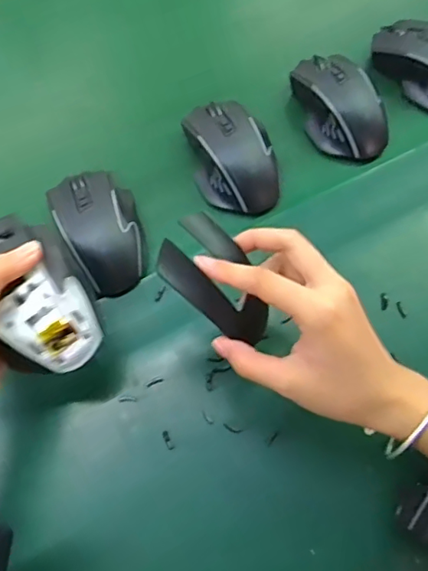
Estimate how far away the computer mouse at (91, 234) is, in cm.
45.7
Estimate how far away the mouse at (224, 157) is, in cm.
49.0
